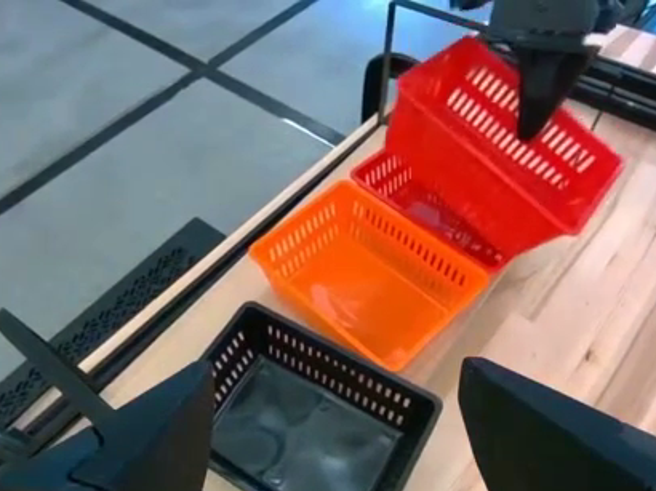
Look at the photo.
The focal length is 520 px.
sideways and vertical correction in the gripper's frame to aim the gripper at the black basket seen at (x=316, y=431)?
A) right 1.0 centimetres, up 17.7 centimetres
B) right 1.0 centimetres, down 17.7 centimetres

B

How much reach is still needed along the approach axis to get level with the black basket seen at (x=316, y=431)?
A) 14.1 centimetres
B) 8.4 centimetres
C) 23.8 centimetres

C

